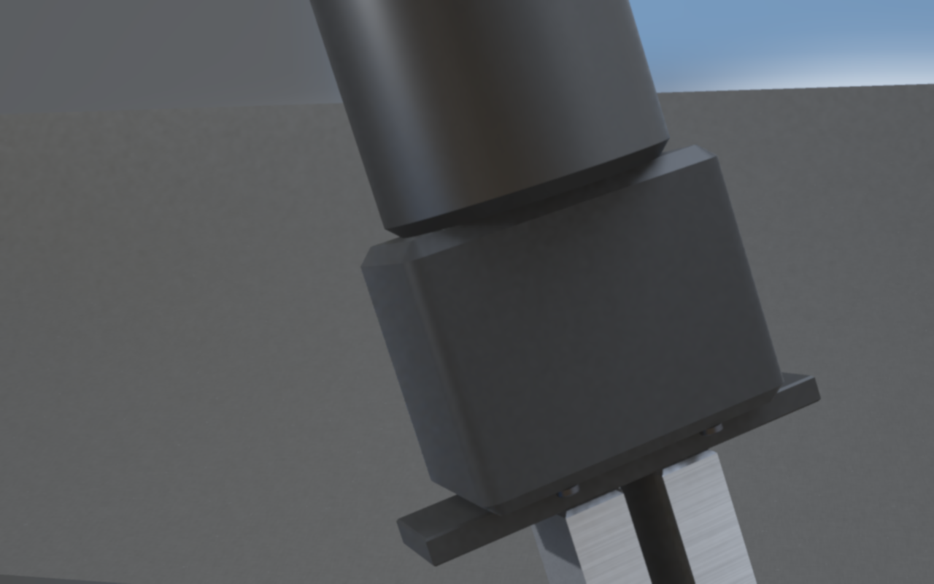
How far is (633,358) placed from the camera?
234 millimetres

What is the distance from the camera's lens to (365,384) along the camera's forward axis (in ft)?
8.34

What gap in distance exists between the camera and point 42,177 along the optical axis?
422.1cm

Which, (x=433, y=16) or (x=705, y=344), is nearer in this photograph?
(x=433, y=16)

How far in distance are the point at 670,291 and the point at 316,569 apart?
1805 mm

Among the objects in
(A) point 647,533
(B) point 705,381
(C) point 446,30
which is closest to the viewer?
(C) point 446,30

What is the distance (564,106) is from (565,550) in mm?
92

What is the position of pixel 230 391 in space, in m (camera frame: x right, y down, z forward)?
(-0.514, 0.216, 2.569)

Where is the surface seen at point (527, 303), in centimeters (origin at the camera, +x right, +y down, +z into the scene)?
(1.2, 0.2, 22.7)

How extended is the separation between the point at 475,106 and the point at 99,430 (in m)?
2.40

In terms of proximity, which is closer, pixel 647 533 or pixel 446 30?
pixel 446 30

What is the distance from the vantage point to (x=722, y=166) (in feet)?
11.94

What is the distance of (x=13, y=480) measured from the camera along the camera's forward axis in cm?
230.8

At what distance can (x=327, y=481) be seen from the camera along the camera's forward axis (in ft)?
7.22

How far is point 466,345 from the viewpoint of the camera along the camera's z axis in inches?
8.78

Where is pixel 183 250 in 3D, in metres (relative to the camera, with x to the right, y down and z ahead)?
(-0.814, -0.118, 3.398)

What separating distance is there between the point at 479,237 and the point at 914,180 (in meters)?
3.41

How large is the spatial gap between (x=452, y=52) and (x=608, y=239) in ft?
0.16

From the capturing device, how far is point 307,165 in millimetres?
4055

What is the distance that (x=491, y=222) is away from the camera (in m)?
0.23

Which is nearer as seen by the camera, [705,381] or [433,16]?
[433,16]

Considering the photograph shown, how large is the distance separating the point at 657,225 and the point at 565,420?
0.141 ft

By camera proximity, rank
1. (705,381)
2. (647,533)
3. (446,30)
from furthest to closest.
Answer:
(647,533) > (705,381) > (446,30)
